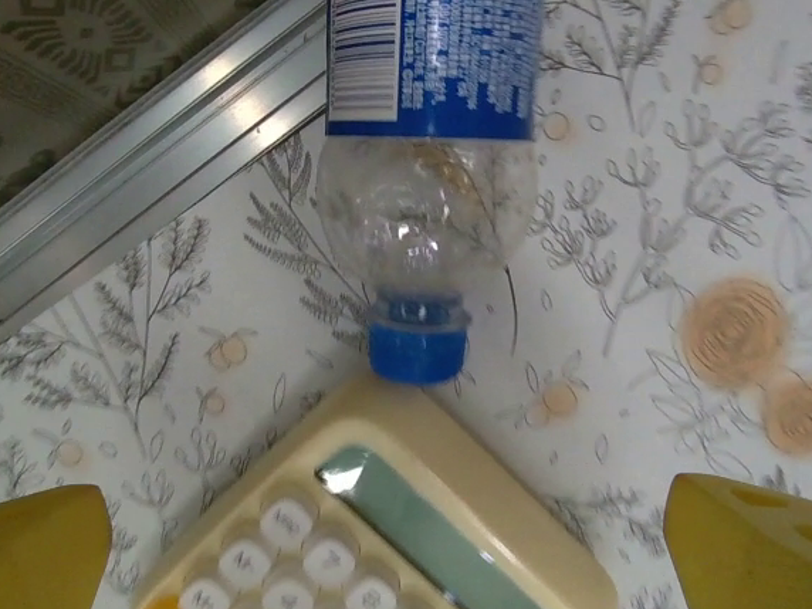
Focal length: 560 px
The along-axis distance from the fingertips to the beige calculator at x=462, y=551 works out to 5.5 cm.
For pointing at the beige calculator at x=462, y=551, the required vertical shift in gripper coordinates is down.
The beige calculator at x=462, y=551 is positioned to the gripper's right.
